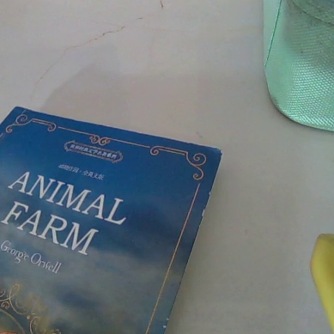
> Moving forward 8 centimetres along where it's aimed, does the hand stay short of the book at 84,241?
Nope.
> How far must the arm move sideways so the gripper is aligned with the book at 84,241?
Left 3.0 centimetres.
